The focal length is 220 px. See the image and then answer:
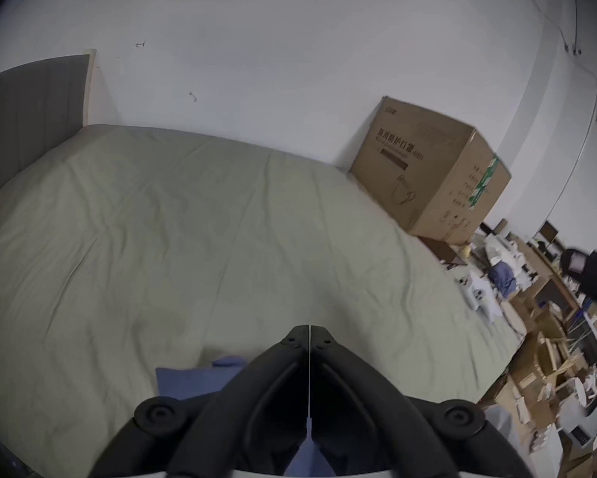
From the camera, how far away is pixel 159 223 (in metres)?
0.38

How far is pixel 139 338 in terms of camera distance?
213mm

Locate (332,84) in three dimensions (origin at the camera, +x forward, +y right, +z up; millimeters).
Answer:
(869, 154, 751)

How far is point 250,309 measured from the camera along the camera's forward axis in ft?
1.03

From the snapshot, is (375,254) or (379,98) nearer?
(375,254)

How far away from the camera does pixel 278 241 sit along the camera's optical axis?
46.6cm

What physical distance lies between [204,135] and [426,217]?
102.6cm

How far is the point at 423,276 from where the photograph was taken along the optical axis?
1.842 feet

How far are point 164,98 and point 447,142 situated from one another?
120.1 centimetres

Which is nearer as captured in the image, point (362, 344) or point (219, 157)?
point (362, 344)

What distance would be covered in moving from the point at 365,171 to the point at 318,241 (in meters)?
0.74

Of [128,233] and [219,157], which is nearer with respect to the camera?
[128,233]

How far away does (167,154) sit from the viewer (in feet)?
2.00

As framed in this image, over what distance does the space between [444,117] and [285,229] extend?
2.461 feet

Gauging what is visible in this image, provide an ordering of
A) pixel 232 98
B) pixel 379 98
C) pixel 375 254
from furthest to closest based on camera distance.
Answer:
pixel 379 98 → pixel 232 98 → pixel 375 254

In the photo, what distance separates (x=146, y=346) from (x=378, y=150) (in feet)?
3.76

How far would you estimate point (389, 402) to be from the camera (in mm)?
50

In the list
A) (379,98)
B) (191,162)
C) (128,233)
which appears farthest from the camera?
(379,98)

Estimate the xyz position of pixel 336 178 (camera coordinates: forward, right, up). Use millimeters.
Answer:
(978, 176, 286)

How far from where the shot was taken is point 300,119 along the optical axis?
38.04 inches

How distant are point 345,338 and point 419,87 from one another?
1.34m

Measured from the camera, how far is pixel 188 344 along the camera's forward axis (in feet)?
0.78

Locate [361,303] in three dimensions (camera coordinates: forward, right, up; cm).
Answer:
(40.3, 12.4, -12.8)
